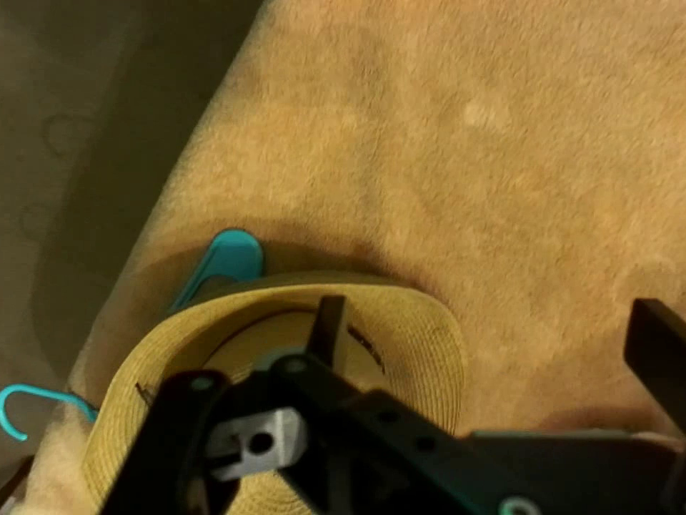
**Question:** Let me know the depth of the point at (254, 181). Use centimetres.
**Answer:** 40.6cm.

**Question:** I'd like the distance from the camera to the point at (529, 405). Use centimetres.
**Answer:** 46.5cm.

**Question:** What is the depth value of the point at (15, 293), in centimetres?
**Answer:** 129.6cm.

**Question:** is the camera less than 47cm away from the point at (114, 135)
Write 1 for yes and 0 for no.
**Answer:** 0

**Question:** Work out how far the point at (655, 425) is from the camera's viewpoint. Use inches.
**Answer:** 18.1in.

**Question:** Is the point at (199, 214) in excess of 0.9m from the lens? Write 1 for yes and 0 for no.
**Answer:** 0

